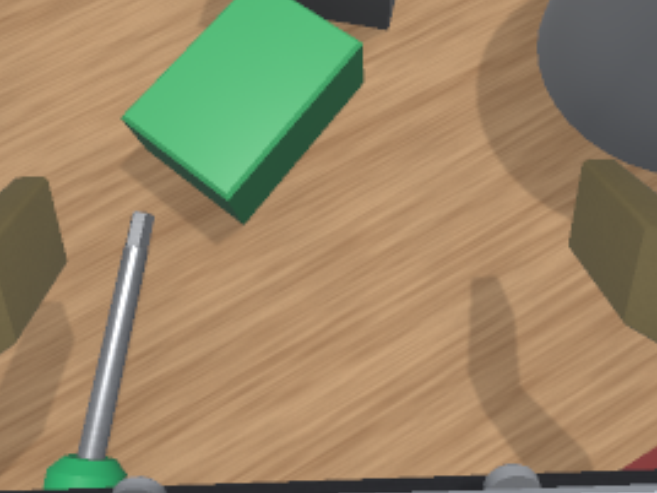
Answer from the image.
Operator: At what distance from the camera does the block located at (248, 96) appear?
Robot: About 160 mm from the camera.
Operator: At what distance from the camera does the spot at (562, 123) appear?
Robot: About 180 mm from the camera.
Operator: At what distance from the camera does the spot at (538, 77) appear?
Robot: About 184 mm from the camera.
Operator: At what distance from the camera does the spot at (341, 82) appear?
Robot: About 169 mm from the camera.
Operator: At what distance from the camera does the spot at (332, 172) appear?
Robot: About 180 mm from the camera.
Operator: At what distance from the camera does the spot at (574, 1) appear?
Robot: About 151 mm from the camera.
